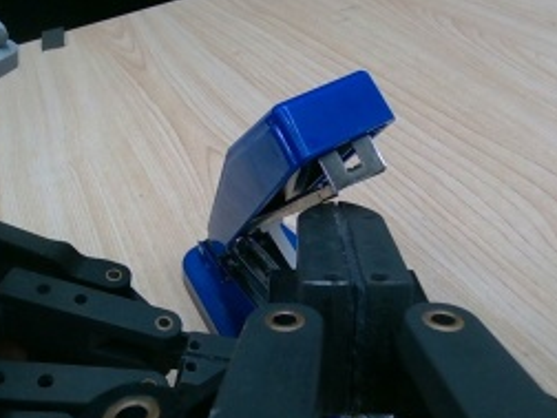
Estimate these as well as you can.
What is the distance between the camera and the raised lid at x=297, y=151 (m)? 0.079 meters.
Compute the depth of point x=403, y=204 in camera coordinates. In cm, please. 23.3 centimeters.
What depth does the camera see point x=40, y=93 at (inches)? 14.8 inches.
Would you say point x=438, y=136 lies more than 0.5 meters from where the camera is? No.
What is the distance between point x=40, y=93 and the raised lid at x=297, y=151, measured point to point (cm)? 35.9 centimeters.
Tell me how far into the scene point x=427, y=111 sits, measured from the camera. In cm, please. 29.1 centimeters.
